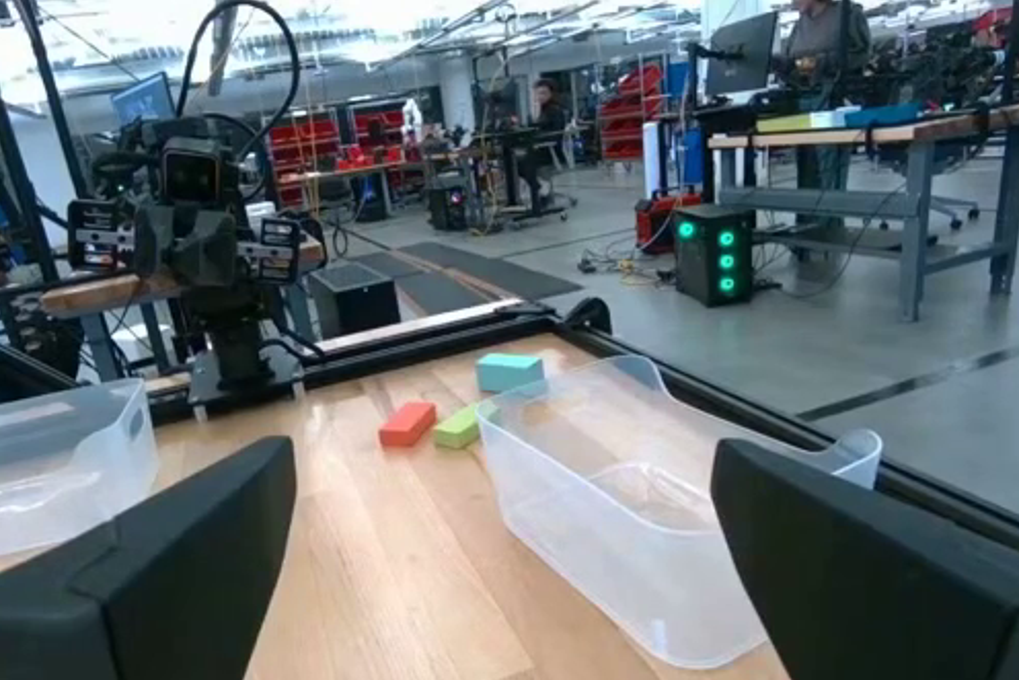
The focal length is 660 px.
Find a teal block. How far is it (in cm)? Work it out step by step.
Position in the image: (508, 368)
Edge pixels: (477, 372), (543, 372)
Span in the image = 543 - 477 = 66 px
Actual span ≈ 6.6 cm
Depth = focal length · actual span / span in the image = 660 · 6.6 / 66 = 66.0 cm
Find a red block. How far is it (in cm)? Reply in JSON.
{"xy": [411, 420], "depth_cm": 57.8}
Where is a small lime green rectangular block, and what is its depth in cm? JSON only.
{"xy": [459, 430], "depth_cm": 54.9}
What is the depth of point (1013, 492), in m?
1.69
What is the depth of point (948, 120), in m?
2.71
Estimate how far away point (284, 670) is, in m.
0.34
